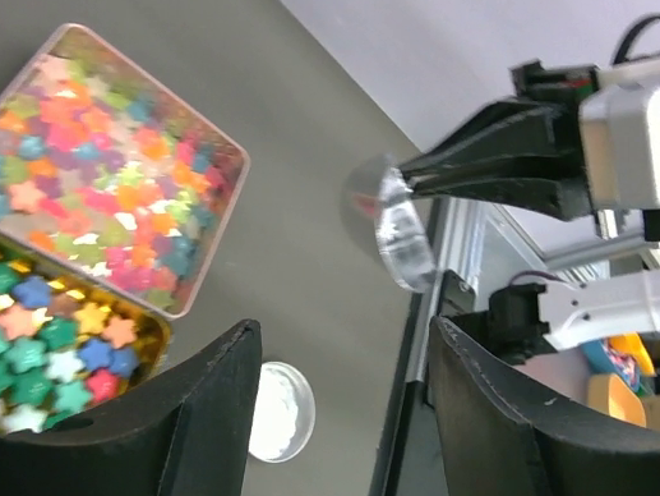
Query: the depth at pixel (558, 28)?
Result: 60.7 centimeters
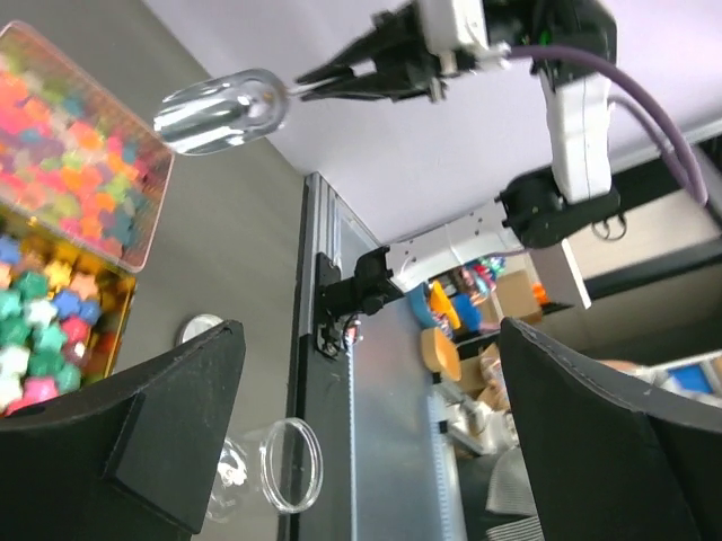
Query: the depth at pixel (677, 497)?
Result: 6.2 centimeters
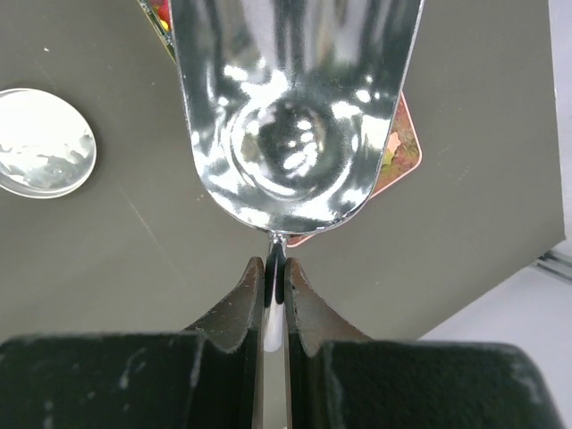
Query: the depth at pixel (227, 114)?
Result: 10.6 centimeters
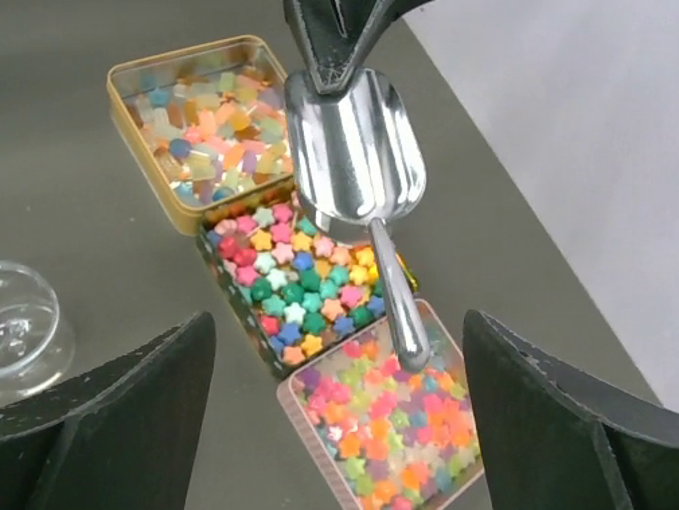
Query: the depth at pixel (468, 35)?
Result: 70.5 centimeters
